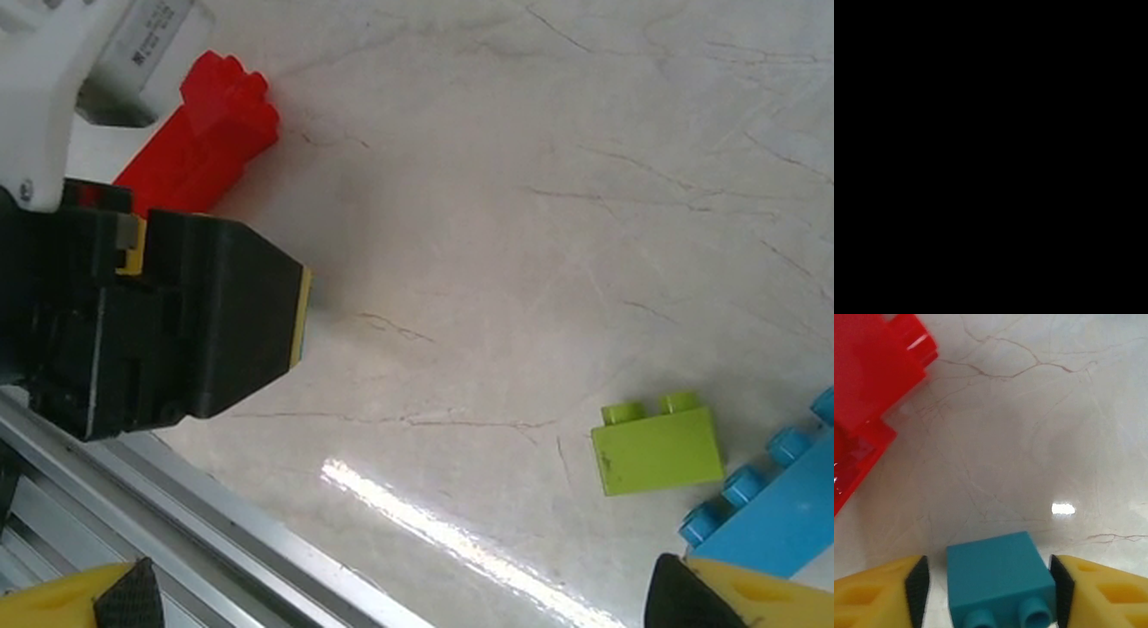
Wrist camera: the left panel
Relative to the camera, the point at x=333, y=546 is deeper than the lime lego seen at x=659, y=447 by 7.5 centimeters.
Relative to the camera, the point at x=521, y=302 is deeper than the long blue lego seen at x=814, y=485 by 6.8 centimeters.
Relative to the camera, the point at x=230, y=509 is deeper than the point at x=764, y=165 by 7.4 centimeters.
